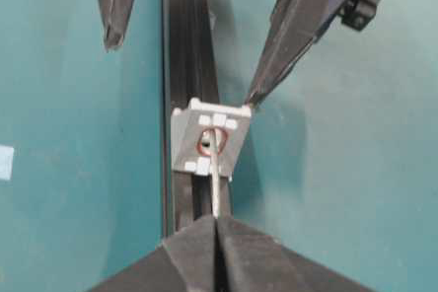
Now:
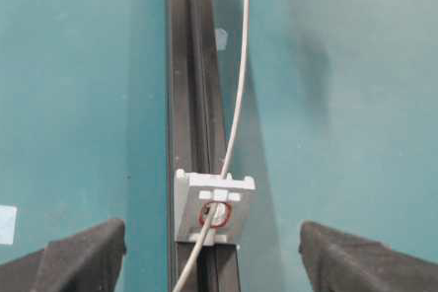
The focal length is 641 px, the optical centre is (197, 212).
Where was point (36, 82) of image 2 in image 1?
[32, 39]
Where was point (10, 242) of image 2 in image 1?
[8, 177]
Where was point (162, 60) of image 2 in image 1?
[153, 30]
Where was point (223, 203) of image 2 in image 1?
[221, 130]
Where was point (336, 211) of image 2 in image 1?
[316, 171]
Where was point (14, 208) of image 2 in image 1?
[11, 148]
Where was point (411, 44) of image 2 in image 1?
[386, 34]
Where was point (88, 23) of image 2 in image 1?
out of view
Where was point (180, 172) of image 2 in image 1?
[177, 111]
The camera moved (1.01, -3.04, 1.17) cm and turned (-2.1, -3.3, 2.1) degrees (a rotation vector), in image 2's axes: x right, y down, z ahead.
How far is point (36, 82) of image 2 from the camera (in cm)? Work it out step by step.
Match in image 1: (32, 39)
Lens distortion: small
Corrected for the turn = (32, 39) rotated by (2.1, 3.3, -2.1) degrees = (63, 22)
Parallax in y = 22 - 82 = -60 px
Pixels from centre = 22 - 212 = -190 px
Depth = (focal length · move down - pixels from centre · move ahead) / parallax = (641 · (-3.04) - (-190) · 1.17) / (-60) = (-1948.64 - (-222.3)) / (-60) = -1726.34 / (-60) = 28.8 cm
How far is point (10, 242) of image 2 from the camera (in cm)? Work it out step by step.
Match in image 1: (8, 177)
Lens distortion: small
Corrected for the turn = (8, 177) rotated by (2.1, 3.3, -2.1) degrees = (46, 160)
Parallax in y = 160 - 242 = -82 px
Pixels from centre = 160 - 212 = -52 px
Depth = (focal length · move down - pixels from centre · move ahead) / parallax = (641 · (-3.04) - (-52) · 1.17) / (-82) = (-1948.64 - (-60.84)) / (-82) = -1887.8 / (-82) = 23.0 cm
